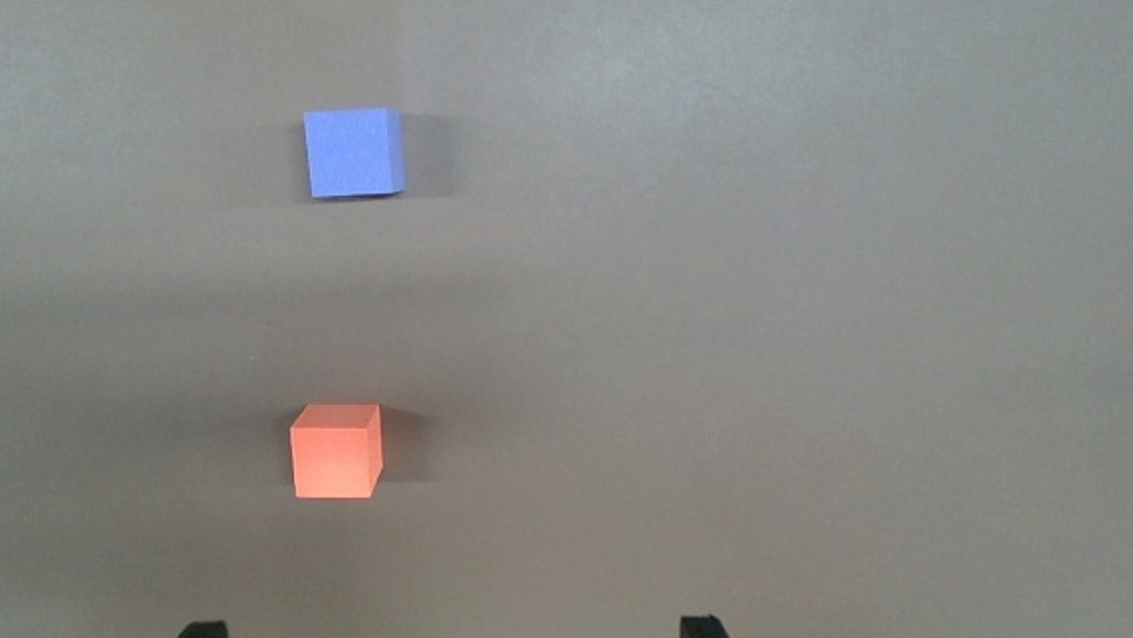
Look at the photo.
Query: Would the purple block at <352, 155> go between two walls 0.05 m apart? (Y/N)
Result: N.
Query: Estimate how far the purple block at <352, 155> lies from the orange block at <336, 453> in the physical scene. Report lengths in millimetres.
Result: 232 mm.
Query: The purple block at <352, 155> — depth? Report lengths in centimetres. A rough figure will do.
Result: 55 cm.
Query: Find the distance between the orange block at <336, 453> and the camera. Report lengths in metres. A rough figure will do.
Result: 0.61 m.
